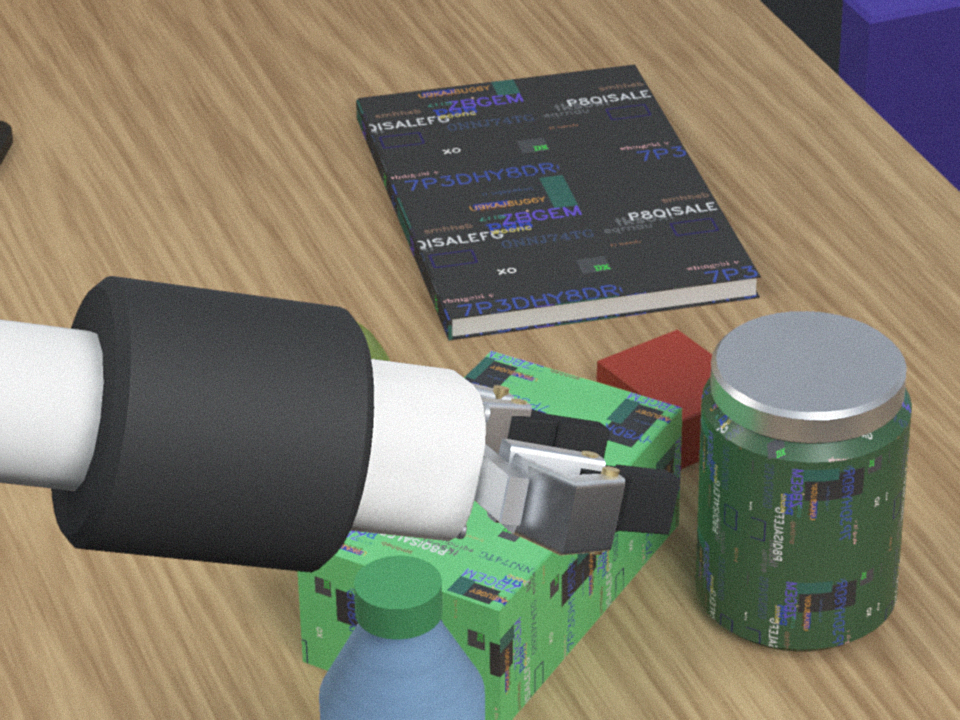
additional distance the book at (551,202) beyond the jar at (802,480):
1 ft
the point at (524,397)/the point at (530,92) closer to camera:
the point at (524,397)
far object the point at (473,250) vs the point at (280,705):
the point at (473,250)
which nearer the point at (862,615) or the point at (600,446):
the point at (600,446)
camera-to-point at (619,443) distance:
4 ft
